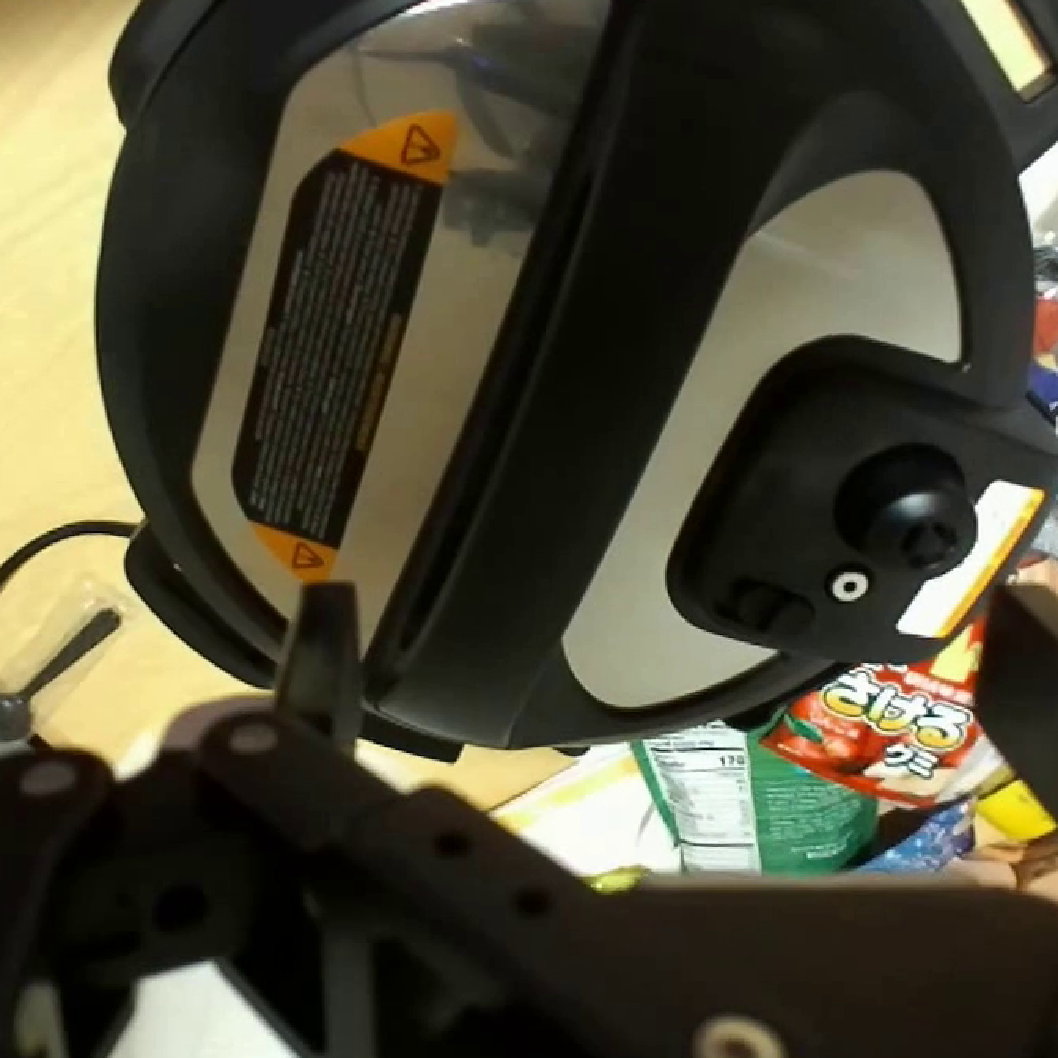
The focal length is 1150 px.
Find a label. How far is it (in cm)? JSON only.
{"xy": [367, 195], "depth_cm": 28.4}
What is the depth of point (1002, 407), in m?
0.309
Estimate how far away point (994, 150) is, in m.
0.283
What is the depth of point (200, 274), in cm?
30.2
